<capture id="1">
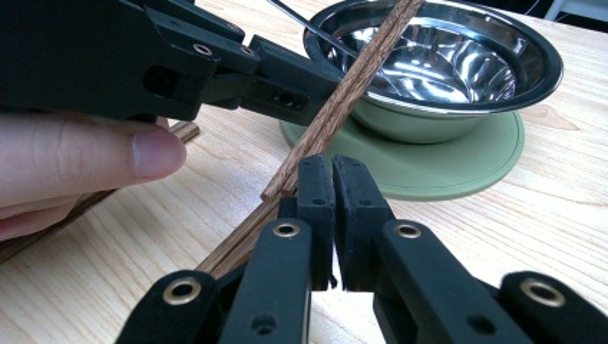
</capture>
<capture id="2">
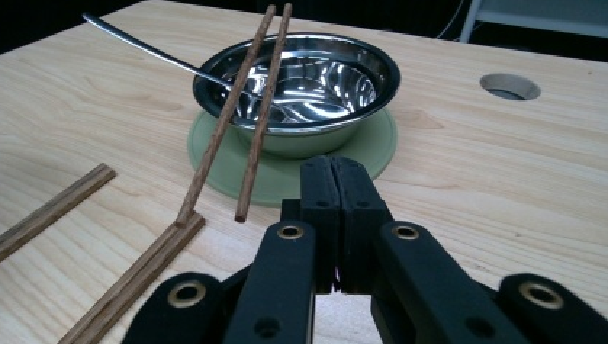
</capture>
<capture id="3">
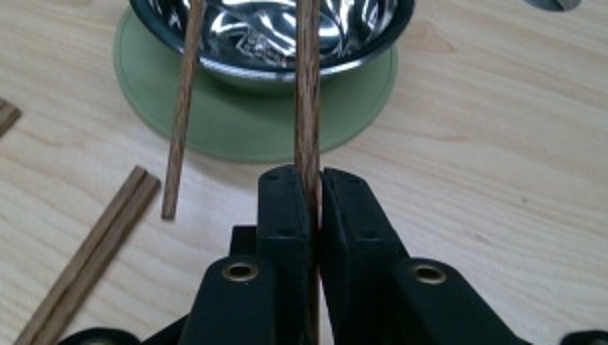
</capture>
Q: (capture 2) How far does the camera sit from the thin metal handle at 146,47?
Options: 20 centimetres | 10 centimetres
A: 20 centimetres
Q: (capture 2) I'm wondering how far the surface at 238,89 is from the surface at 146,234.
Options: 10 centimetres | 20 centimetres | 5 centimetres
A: 10 centimetres
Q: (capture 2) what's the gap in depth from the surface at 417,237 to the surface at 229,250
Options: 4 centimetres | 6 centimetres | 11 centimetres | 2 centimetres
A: 11 centimetres
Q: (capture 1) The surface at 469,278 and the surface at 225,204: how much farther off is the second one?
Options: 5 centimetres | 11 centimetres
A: 11 centimetres
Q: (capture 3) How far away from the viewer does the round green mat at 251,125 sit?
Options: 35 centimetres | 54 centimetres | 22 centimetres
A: 22 centimetres
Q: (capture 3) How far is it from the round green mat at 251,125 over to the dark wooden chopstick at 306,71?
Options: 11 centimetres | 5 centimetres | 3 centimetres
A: 11 centimetres
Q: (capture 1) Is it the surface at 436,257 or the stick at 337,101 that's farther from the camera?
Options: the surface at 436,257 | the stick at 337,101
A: the stick at 337,101
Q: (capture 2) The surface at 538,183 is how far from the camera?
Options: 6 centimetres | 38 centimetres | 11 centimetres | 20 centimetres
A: 20 centimetres
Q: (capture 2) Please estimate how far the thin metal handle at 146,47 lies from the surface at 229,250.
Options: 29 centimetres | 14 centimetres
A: 14 centimetres
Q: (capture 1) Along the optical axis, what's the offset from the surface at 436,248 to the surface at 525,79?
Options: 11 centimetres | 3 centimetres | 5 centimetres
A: 11 centimetres
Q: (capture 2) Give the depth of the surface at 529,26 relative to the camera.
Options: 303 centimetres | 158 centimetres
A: 158 centimetres
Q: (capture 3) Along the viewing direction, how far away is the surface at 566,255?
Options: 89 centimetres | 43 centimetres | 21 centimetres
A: 21 centimetres
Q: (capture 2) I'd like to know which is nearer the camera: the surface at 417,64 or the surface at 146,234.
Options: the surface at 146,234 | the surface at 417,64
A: the surface at 146,234
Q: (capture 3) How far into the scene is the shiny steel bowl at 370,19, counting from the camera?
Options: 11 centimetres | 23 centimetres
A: 23 centimetres
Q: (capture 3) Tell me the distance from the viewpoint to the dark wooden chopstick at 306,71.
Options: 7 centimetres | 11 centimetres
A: 11 centimetres
